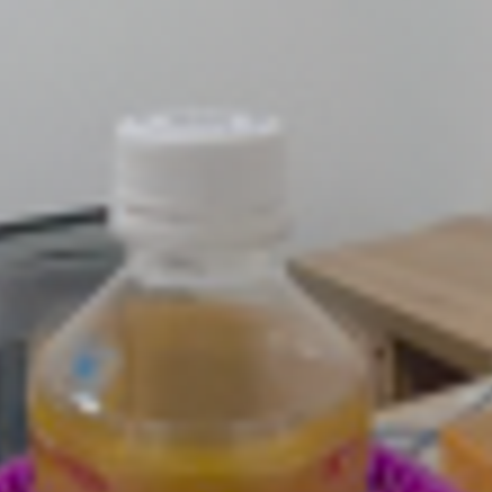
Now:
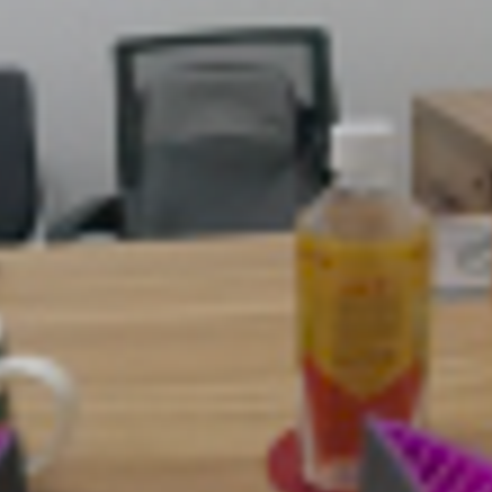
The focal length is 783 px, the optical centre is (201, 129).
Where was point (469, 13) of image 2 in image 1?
[335, 162]
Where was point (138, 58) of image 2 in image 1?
out of view
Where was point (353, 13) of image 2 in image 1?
hidden
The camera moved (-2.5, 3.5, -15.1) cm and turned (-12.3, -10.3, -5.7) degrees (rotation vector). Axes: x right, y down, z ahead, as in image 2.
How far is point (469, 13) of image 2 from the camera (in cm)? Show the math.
Match in image 1: (335, 162)
Lens distortion: too large to triangulate
Estimated depth ≈ 182.8 cm
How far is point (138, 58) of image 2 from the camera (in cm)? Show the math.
Match in image 1: out of view, so can't triangulate
Estimated depth ≈ 148.9 cm
